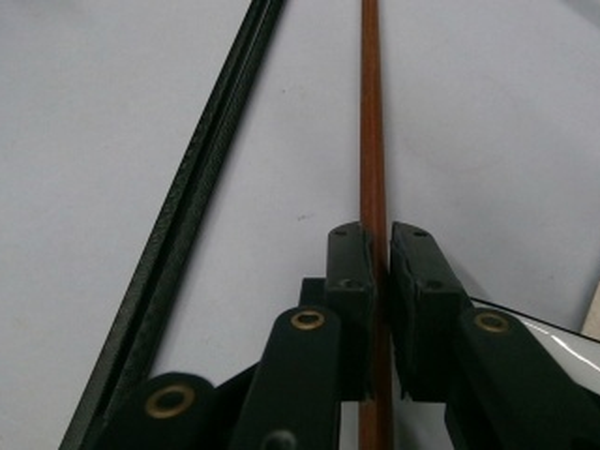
d(the brown chopstick at pixel 370,139, the spot at pixel 317,160) (inches) = 0.7
the spot at pixel 297,100 observed depth (inches) = 5.6
the brown chopstick at pixel 370,139 distance from viewpoint (inches) = 5.1
the spot at pixel 111,199 distance to camera (inches) = 5.4
closest to lens, the spot at pixel 407,411 or the spot at pixel 317,160 = spot at pixel 407,411
depth of the spot at pixel 109,90 (inches) = 6.1
